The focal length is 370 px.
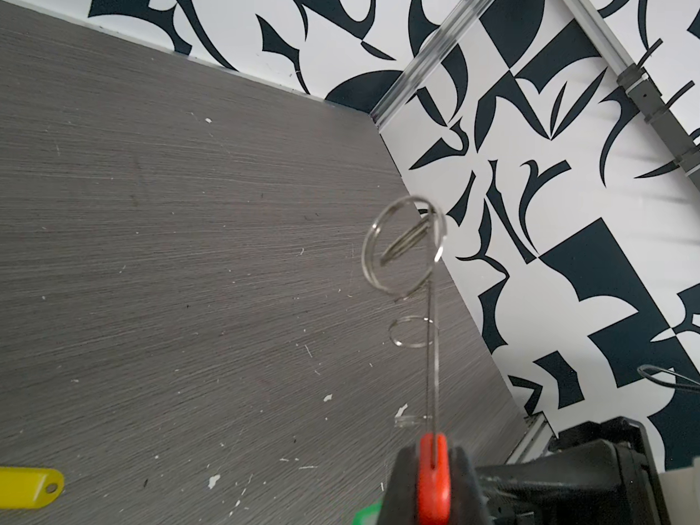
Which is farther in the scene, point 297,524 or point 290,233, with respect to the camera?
point 290,233

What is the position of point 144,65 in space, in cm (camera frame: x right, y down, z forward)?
(-25.9, -24.1, 55.4)

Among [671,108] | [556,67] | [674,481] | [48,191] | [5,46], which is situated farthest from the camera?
[556,67]

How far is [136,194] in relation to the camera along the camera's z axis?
0.455 metres

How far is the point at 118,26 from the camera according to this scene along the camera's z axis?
22.60 inches

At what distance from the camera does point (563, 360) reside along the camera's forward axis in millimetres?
654

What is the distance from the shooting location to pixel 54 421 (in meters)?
0.329

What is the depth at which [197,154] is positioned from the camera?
529mm

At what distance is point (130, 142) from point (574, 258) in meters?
0.684

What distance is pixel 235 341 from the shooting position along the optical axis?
1.415 ft

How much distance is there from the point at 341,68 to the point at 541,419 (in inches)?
30.30

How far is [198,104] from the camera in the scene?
57.5 cm

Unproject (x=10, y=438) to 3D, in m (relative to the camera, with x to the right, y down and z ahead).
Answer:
(-0.224, 0.112, 0.313)

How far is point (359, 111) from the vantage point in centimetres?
89.7

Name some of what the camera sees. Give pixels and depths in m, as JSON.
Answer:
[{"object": "yellow-tagged key", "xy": [11, 488], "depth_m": 0.297}, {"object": "table", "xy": [113, 230], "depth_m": 0.423}]

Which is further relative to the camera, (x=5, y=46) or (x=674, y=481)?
(x=5, y=46)

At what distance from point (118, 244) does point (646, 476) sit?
0.459m

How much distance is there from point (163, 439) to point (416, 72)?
2.553 feet
